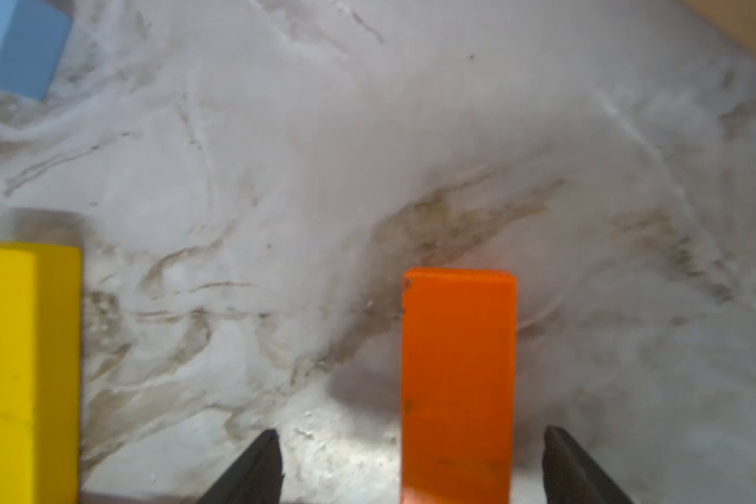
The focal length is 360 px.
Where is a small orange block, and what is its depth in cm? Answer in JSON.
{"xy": [456, 368], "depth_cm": 9.2}
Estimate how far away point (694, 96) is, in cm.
9.4
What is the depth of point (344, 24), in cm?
10.6
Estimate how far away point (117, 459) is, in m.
0.125
